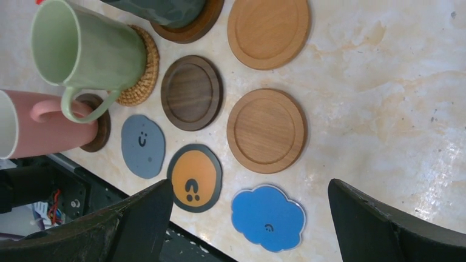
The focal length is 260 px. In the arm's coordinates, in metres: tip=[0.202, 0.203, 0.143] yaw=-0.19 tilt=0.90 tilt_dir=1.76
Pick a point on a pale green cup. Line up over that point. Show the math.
Pale green cup: pixel (88, 48)
Spot straight below the gripper: (306, 161)
Gap right in the picture: about -0.199 m
Gap up in the picture: about 0.112 m
Picture right, in the arm's axes = (cos(yaw), sin(yaw)) = (cos(-0.19), sin(-0.19)) = (0.982, -0.189)
Picture up, in the arm's axes = (-sin(yaw), cos(yaw)) = (0.189, 0.982)
Move = gap right * picture right + gap up * picture up = -0.199 * (0.982, -0.189) + 0.112 * (0.189, 0.982) = (-0.174, 0.148) m
New position = tip + move = (0.202, 0.203) + (-0.174, 0.148) = (0.028, 0.351) m
Length of the move = sqrt((-0.174)^2 + 0.148^2) = 0.228 m
Lined up already (within 0.02 m)? 0.228 >= 0.02, so no
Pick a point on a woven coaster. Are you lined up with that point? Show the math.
Woven coaster: pixel (135, 95)
Spot straight below the gripper: (306, 161)
Gap right in the picture: about -0.232 m
Gap up in the picture: about 0.079 m
Picture right, in the arm's axes = (cos(yaw), sin(yaw)) = (cos(-0.19), sin(-0.19)) = (0.982, -0.189)
Picture up, in the arm's axes = (-sin(yaw), cos(yaw)) = (0.189, 0.982)
Move = gap right * picture right + gap up * picture up = -0.232 * (0.982, -0.189) + 0.079 * (0.189, 0.982) = (-0.213, 0.121) m
New position = tip + move = (0.202, 0.203) + (-0.213, 0.121) = (-0.011, 0.324) m
Length of the move = sqrt((-0.213)^2 + 0.121^2) = 0.245 m
Lined up (within 0.02 m)? 0.245 >= 0.02, so no
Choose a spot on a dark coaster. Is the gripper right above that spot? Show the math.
Dark coaster: pixel (90, 99)
Spot straight below the gripper: (306, 161)
Gap right in the picture: about -0.325 m
Gap up in the picture: about 0.078 m
Picture right, in the arm's axes = (cos(yaw), sin(yaw)) = (cos(-0.19), sin(-0.19)) = (0.982, -0.189)
Picture up, in the arm's axes = (-sin(yaw), cos(yaw)) = (0.189, 0.982)
Move = gap right * picture right + gap up * picture up = -0.325 * (0.982, -0.189) + 0.078 * (0.189, 0.982) = (-0.304, 0.138) m
New position = tip + move = (0.202, 0.203) + (-0.304, 0.138) = (-0.102, 0.341) m
Length of the move = sqrt((-0.304)^2 + 0.138^2) = 0.334 m
Lined up (within 0.02 m)? 0.334 >= 0.02, so no
